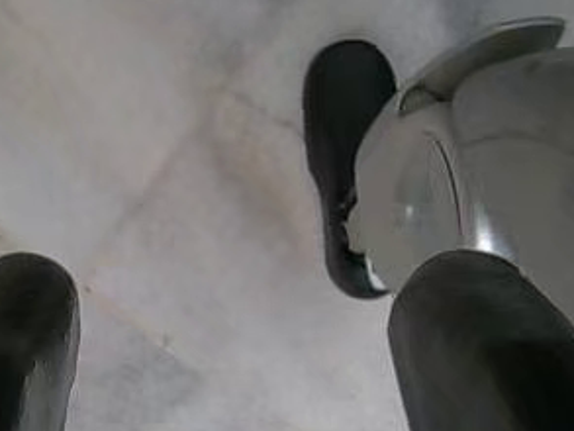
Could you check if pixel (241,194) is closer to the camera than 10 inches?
no

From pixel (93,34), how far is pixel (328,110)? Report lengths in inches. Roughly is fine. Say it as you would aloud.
seven inches

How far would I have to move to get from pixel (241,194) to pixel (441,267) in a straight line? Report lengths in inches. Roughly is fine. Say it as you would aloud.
twenty inches

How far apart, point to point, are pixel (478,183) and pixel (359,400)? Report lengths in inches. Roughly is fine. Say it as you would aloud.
seventeen inches

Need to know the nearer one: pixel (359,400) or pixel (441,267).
pixel (441,267)

